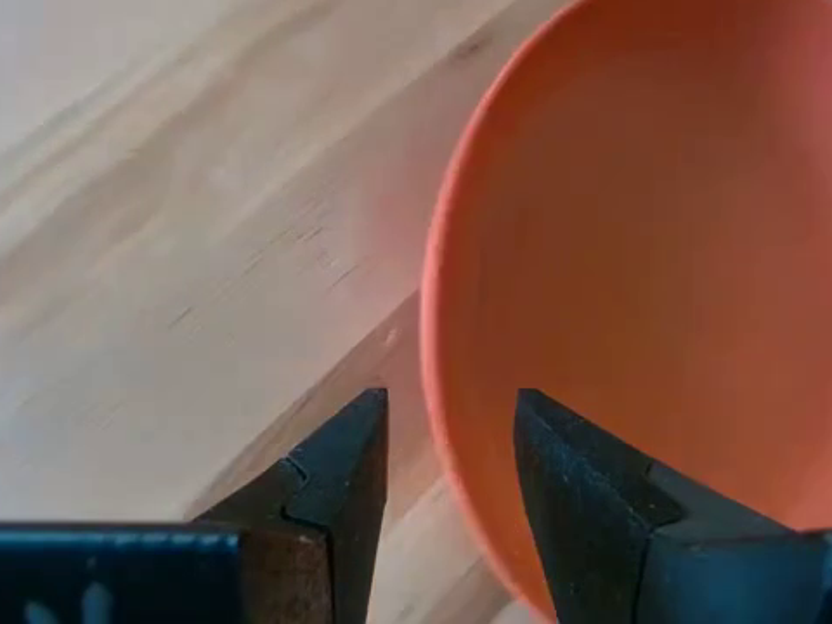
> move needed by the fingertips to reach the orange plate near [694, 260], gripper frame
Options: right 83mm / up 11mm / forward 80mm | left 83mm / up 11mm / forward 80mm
right 83mm / up 11mm / forward 80mm
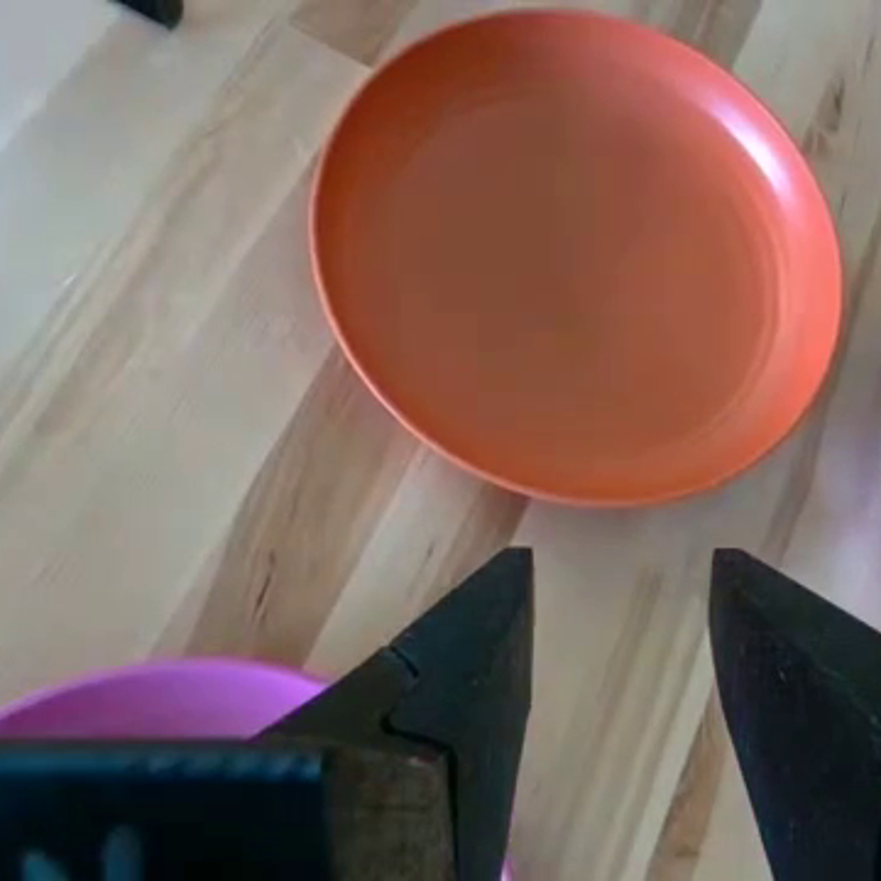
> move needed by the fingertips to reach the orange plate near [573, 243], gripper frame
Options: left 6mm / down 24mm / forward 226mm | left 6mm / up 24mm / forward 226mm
left 6mm / up 24mm / forward 226mm
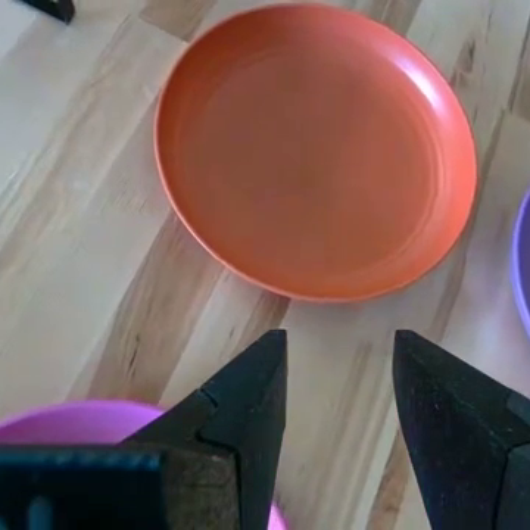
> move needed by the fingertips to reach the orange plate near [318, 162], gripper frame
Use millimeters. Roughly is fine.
Left 1mm / up 14mm / forward 219mm
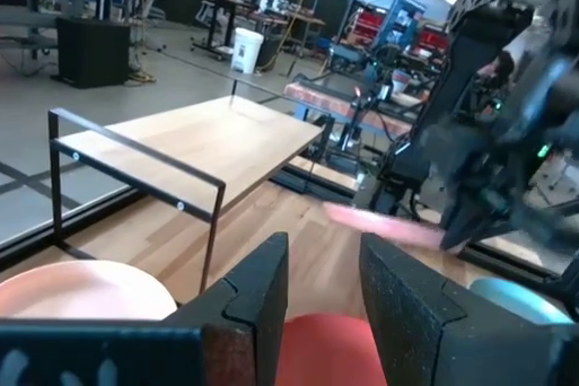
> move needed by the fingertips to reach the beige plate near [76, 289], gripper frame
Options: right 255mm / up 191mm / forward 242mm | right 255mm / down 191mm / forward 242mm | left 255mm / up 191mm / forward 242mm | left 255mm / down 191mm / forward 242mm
left 255mm / down 191mm / forward 242mm
